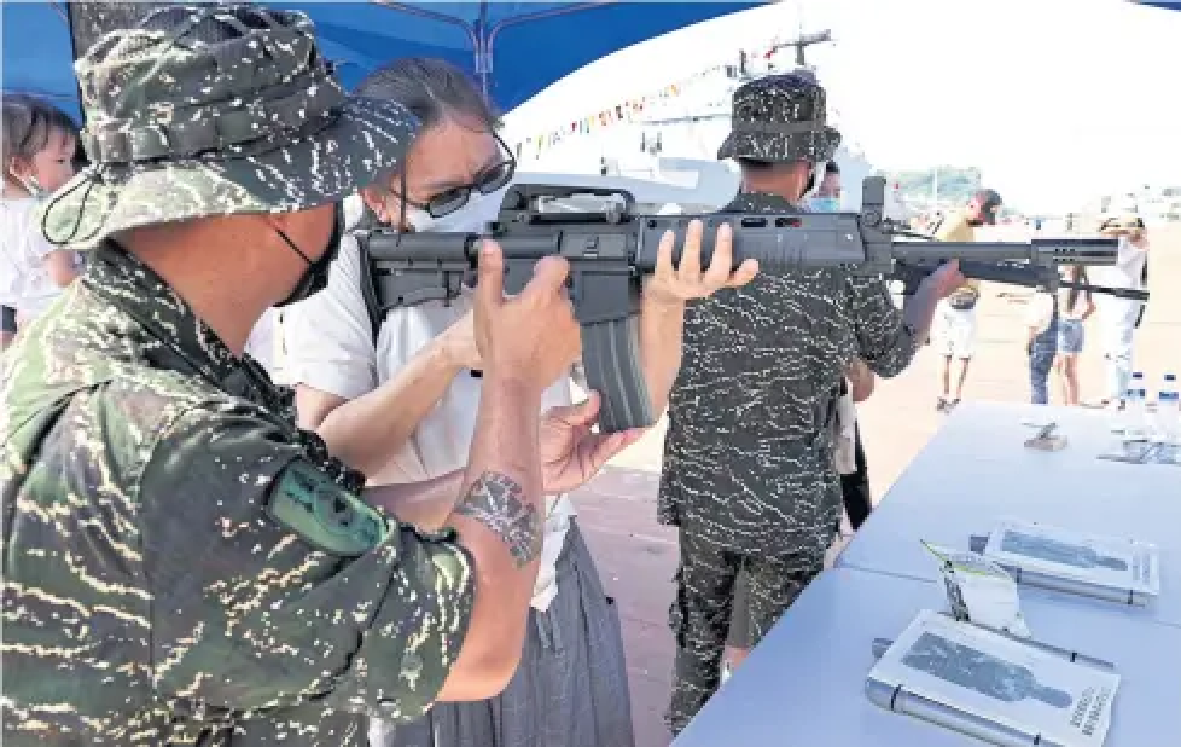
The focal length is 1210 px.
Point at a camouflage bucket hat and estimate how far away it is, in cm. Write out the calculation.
Location: (781, 122)
Opposite edges: (732, 122), (839, 134)
Apparent span = sqrt((839 - 732)^2 + (134 - 122)^2) = 108 px
True span: about 22.6 cm
Depth = focal length * true span / apparent span = 1210 * 22.6 / 108 = 253.2 cm
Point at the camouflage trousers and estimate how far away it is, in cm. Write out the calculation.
Location: (718, 612)
Opposite edges: (665, 721), (761, 557)
Apparent span = sqrt((761 - 665)^2 + (721 - 557)^2) = 190 px
True span: about 43.4 cm
Depth = focal length * true span / apparent span = 1210 * 43.4 / 190 = 276.4 cm
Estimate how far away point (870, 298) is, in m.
2.527
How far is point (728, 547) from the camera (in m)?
2.639
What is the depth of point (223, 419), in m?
1.229
